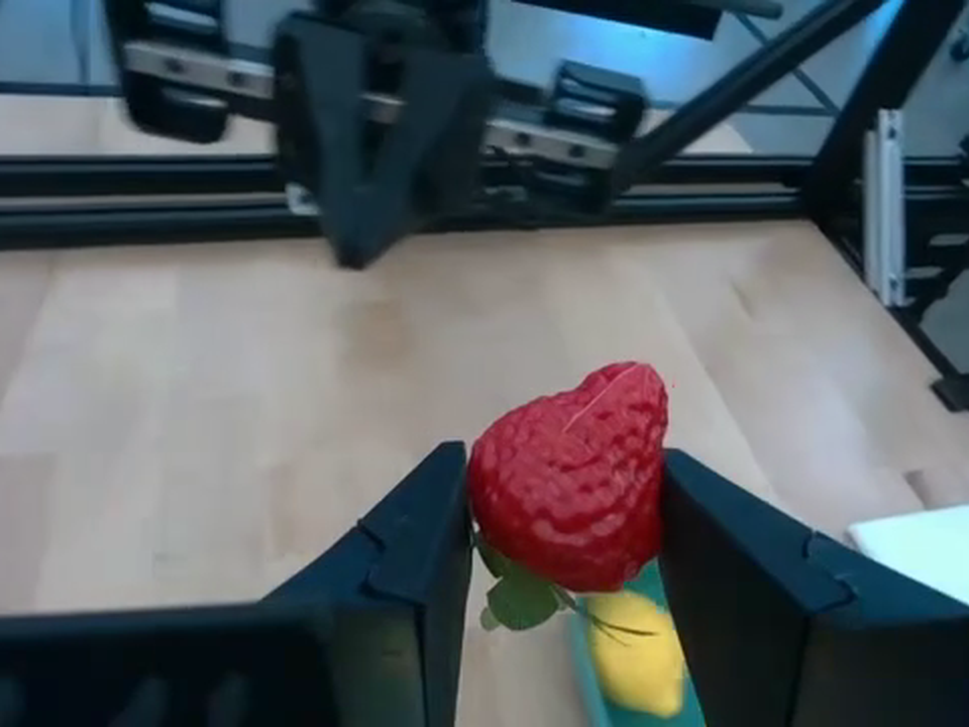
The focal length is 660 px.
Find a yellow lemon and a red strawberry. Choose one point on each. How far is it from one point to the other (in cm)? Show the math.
Yellow lemon: pixel (638, 659), depth ≈ 26.7 cm
Red strawberry: pixel (566, 457), depth ≈ 9.1 cm
Offset in the image plane ≈ 11.5 cm
Depth offset = 26.7 − 9.1 = 17.6 cm
Distance = √(offset in the image plane² + depth offset²) = √(11.5² + 17.6²) = 21.0 cm
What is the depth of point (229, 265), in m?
0.418
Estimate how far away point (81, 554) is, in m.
0.292
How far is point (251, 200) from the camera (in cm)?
43.7
